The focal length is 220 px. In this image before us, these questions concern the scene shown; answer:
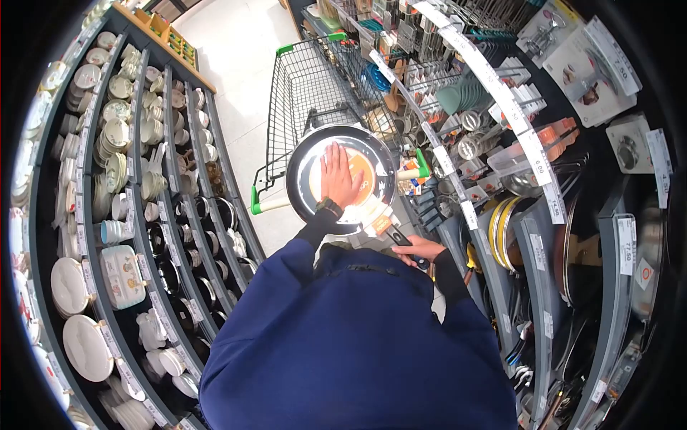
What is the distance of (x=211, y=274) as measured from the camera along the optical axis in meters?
0.984

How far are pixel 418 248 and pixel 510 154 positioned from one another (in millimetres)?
372

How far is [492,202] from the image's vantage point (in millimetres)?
942

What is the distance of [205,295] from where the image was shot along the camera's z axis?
86.9 cm

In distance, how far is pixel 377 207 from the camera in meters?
0.595

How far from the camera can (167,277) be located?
0.771 m

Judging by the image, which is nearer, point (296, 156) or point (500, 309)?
point (296, 156)

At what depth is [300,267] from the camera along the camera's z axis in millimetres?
447

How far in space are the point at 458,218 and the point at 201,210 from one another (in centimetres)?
149.4

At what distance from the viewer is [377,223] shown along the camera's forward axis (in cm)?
55.7

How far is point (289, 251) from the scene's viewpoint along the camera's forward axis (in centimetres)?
44.5

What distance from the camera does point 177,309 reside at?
76.2cm

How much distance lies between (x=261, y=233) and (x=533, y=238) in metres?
1.685

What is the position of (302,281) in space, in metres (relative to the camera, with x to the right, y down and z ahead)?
(-0.094, 0.116, 0.428)

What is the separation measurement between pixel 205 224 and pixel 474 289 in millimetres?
1611

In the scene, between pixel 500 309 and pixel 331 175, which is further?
pixel 500 309

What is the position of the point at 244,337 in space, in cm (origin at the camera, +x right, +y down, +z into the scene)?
(-13.0, 14.1, 22.6)

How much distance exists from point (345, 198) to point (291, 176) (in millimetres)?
156

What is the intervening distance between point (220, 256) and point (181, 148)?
893 mm

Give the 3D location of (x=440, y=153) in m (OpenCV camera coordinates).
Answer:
(0.317, -0.245, 0.695)
